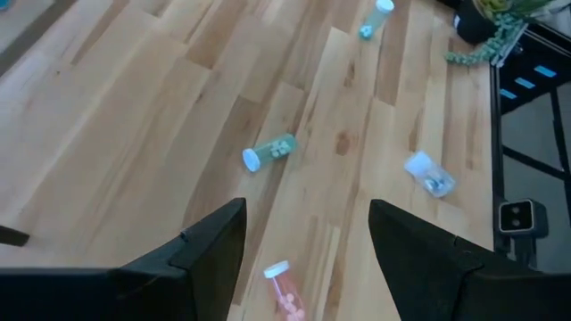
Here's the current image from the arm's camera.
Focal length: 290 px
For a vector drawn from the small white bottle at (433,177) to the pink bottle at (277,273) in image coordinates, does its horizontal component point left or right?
left
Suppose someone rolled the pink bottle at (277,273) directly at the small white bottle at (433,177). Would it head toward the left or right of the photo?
right
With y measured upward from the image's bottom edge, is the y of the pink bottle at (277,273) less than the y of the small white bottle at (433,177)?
yes
